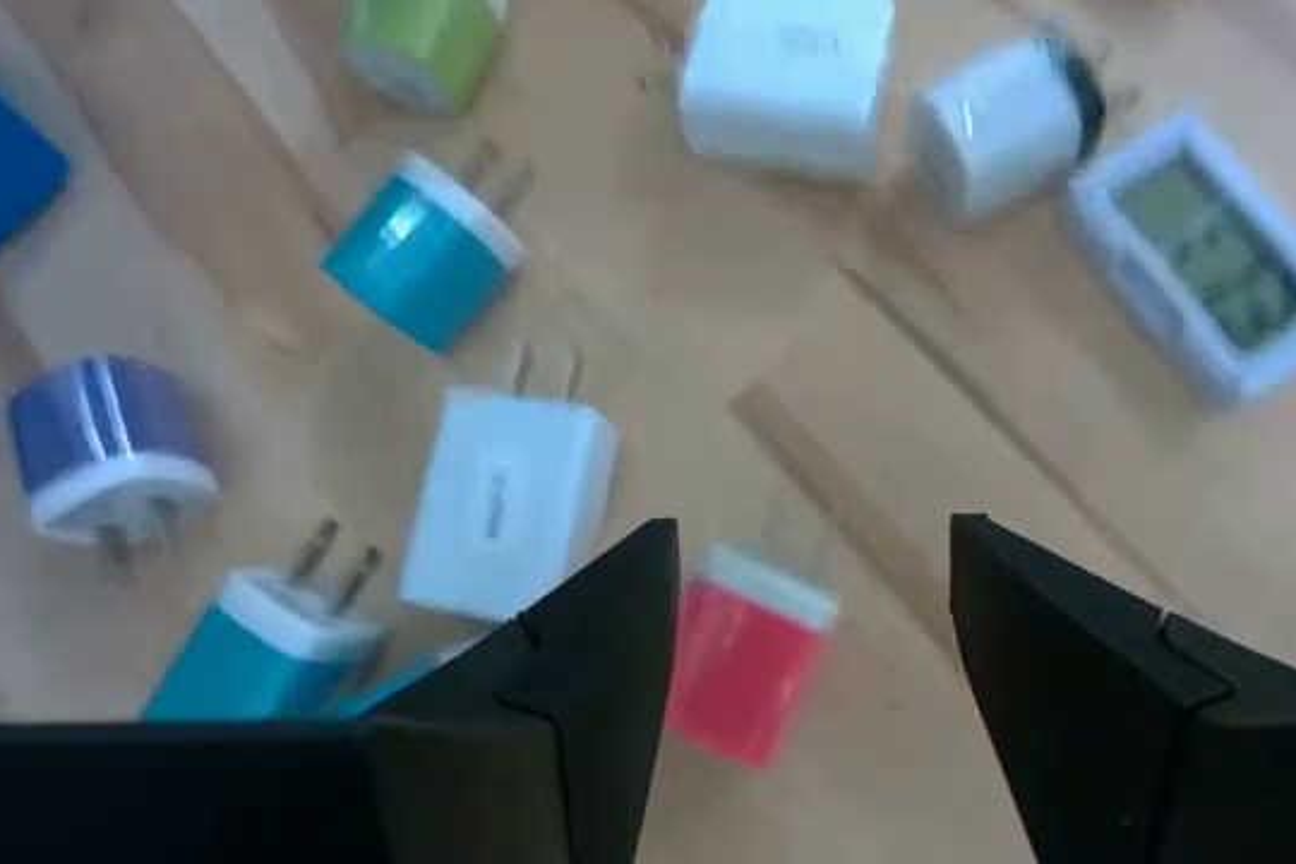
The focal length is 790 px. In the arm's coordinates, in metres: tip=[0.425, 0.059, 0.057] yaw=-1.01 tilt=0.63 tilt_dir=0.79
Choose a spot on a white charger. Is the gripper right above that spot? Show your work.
White charger: at (524, 459)
Going straight down, the gripper lands at: (855, 588)
Gap right in the image ≈ -0.067 m
Gap up in the image ≈ 0.025 m
Image right, in the arm's axes = (cos(yaw), sin(yaw)) = (cos(-1.01), sin(-1.01)) = (0.532, -0.847)
Image up, in the arm's axes = (-sin(yaw), cos(yaw)) = (0.847, 0.532)
Move = gap right * image right + gap up * image up = -0.067 * (0.532, -0.847) + 0.025 * (0.847, 0.532) = (-0.014, 0.070) m
Target = tip + move = (0.425, 0.059) + (-0.014, 0.070) = (0.411, 0.129) m
Length of the move = sqrt((-0.014)^2 + 0.070^2) = 0.071 m
Lined up (within 0.02 m)? 0.071 >= 0.02, so no
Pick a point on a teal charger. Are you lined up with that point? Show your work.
Teal charger: at (428, 253)
Going straight down, the gripper lands at: (855, 588)
Gap right in the image ≈ -0.092 m
Gap up in the image ≈ 0.073 m
Image right, in the arm's axes = (cos(yaw), sin(yaw)) = (cos(-1.01), sin(-1.01)) = (0.532, -0.847)
Image up, in the arm's axes = (-sin(yaw), cos(yaw)) = (0.847, 0.532)
Move = gap right * image right + gap up * image up = -0.092 * (0.532, -0.847) + 0.073 * (0.847, 0.532) = (0.013, 0.117) m
Target = tip + move = (0.425, 0.059) + (0.013, 0.117) = (0.438, 0.176) m
Length of the move = sqrt(0.013^2 + 0.117^2) = 0.118 m
Lined up (within 0.02 m)? 0.118 >= 0.02, so no
